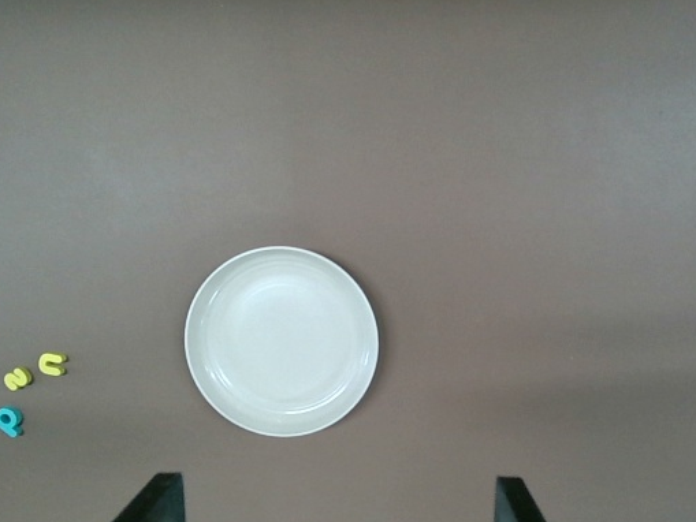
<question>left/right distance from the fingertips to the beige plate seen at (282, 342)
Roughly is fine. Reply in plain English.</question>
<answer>9 cm to the left, roughly.</answer>
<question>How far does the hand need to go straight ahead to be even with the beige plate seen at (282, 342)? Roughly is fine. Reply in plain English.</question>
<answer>39 cm or so.</answer>
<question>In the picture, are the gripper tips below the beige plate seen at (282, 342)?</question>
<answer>Yes.</answer>
